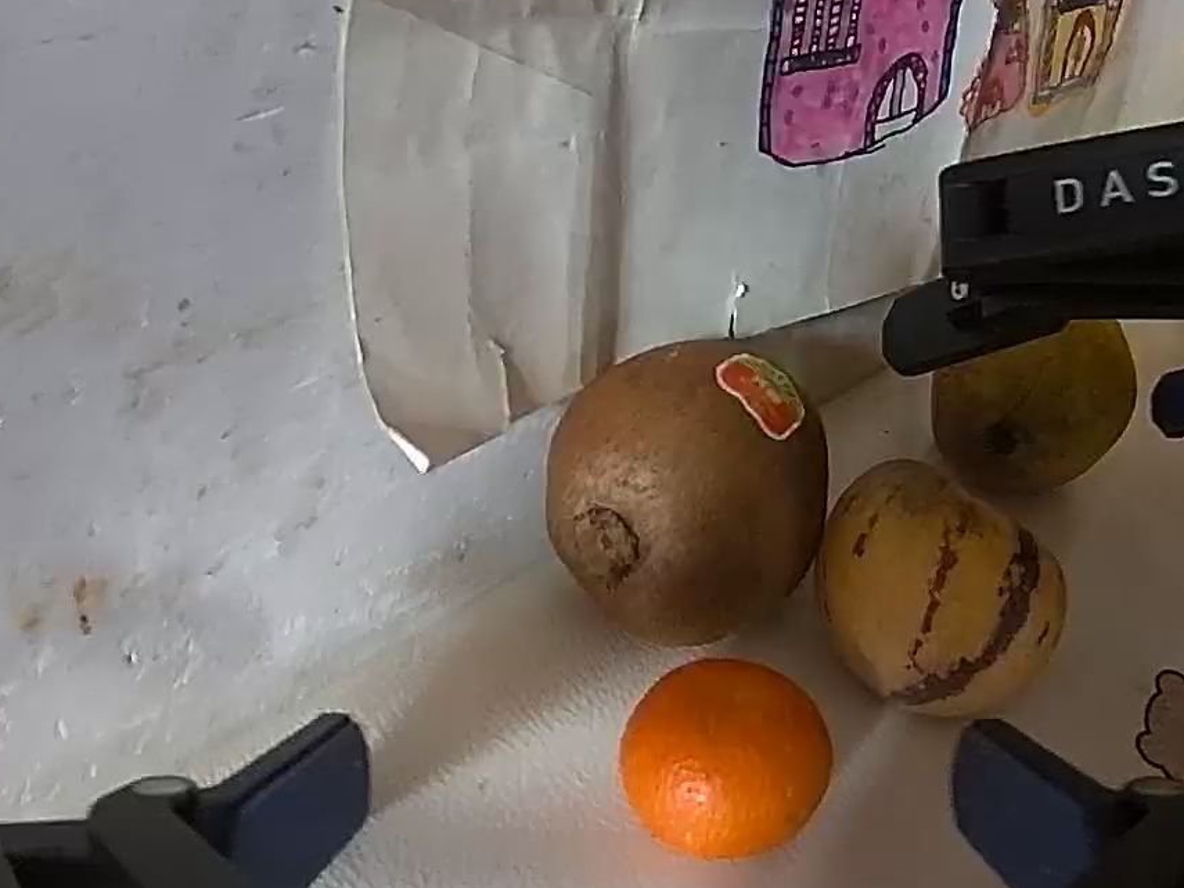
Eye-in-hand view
Would you mind estimating how wide the orange is? Reply in plain English. Best guess: 3.5cm.
Depth reading at the orange? Reply in plain English. Roughly 15.3cm.
